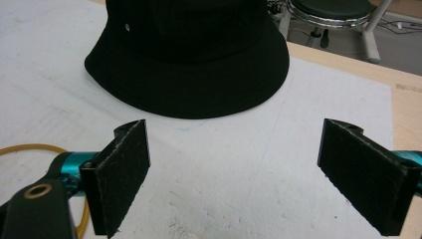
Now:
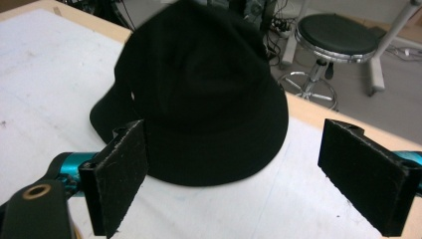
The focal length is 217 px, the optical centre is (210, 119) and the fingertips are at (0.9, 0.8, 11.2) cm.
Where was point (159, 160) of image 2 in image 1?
[160, 96]
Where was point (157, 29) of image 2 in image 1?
out of view
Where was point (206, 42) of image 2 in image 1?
out of view
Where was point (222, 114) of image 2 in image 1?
[221, 35]
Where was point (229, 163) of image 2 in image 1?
[232, 93]
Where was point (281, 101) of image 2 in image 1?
[279, 36]
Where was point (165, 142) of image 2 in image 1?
[165, 76]
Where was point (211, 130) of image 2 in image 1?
[211, 58]
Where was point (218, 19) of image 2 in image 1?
out of view
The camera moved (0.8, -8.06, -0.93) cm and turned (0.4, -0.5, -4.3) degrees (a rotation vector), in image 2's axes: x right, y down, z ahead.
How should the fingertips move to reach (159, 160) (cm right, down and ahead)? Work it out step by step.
Same point in image 1: (160, 96)
Lens distortion: small
Corrected for the turn = (160, 96) rotated by (-0.4, 0.5, 4.3) degrees = (164, 94)
Parallax in y = 94 - 160 = -66 px
Pixels from centre = 94 - 119 = -25 px
Depth = (focal length * move down - pixels from centre * move ahead) / parallax = (217 * (-8.06) - (-25) * (-0.93)) / (-66) = (-1749.02 - 23.25) / (-66) = -1772.27 / (-66) = 26.9 cm
Right of the camera = (x - centre x) * depth / focal length = (159 - 210) * 26.9 / 217 = -6.3 cm
Down from the camera = (y - centre y) * depth / focal length = (160 - 119) * 26.9 / 217 = 5.1 cm
Offset = (right, down, depth) - fingertips = (-6.3, 5.1, 26.9) - (0.9, 0.8, 11.2) = (-7.2, 4.3, 15.7) cm
If I closed now, would that point be between the fingertips? no
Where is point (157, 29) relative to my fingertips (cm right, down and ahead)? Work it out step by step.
Same point in image 1: out of view, so can't triangulate
Depth ≈ 22.5 cm
Right of the camera ≈ -5.5 cm
Down from the camera ≈ -9.5 cm
Offset = (right, down, depth) - fingertips = (-5.5, -9.5, 22.5) - (0.9, 0.8, 11.2) = (-6.4, -10.3, 11.3) cm
If I closed now, would that point be between the fingertips? no
